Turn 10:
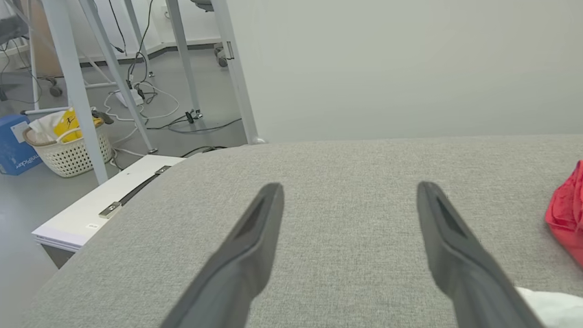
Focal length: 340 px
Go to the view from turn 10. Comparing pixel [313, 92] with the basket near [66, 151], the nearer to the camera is pixel [313, 92].
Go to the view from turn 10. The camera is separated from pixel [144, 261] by 0.32 meters.
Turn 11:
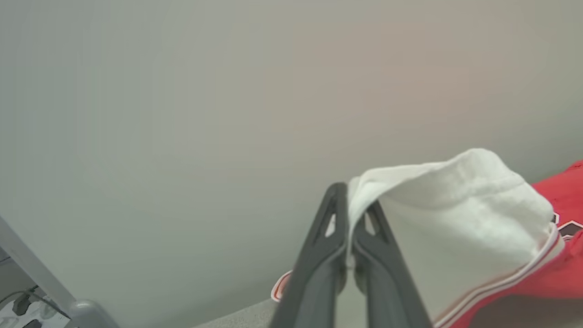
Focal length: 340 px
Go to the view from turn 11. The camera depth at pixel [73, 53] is 0.37 meters.
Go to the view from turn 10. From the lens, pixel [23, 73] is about 2.62 meters away.
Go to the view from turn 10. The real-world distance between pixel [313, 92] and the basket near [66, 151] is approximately 1.10 meters.
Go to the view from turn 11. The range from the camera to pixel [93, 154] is 0.42 meters.
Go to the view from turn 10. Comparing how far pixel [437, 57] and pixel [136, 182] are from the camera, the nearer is pixel [437, 57].
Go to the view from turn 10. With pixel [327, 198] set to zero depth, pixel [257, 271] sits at -0.26 meters.
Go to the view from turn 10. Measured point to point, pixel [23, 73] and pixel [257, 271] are 3.26 meters apart.
